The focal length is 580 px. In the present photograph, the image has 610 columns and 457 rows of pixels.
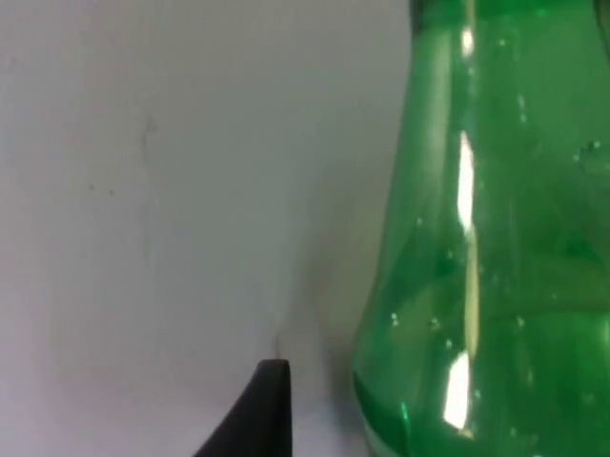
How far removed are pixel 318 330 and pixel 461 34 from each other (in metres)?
0.066

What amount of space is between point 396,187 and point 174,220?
0.045 metres

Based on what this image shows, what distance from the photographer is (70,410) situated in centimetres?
12.3

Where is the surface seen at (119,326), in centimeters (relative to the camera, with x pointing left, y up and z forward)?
(3.8, -1.8, 11.9)

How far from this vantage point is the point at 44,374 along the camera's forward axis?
0.120 metres

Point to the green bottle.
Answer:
(495, 248)

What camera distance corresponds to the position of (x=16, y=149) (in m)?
0.108

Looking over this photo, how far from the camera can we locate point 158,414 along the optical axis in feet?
0.412

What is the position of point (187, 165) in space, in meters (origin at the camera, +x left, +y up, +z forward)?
(0.023, 0.014, 0.112)

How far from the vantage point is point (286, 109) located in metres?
0.112

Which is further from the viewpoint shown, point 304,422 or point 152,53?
point 304,422

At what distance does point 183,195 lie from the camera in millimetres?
114

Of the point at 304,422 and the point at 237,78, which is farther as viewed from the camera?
the point at 304,422

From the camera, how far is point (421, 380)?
4.92 inches

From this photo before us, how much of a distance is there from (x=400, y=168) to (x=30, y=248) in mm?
74

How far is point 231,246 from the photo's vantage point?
11.8 cm

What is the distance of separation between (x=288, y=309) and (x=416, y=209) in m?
0.034
